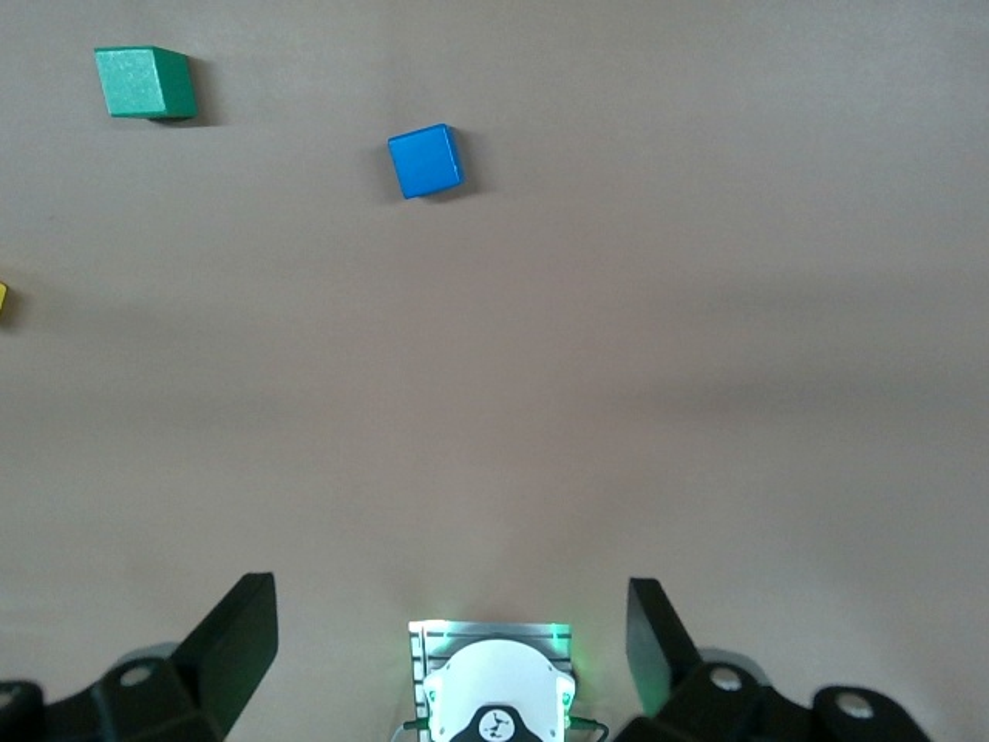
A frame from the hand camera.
If the camera rolled a full turn around its lens axis, which side of the image would the green block at pixel (146,81) be on, right or left? Format: JSON Answer: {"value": "left"}
Which way would a fan aimed from the green block at pixel (146,81) at the blue block at pixel (424,155) push the air, left or right as seen by the camera? Format: JSON Answer: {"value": "right"}
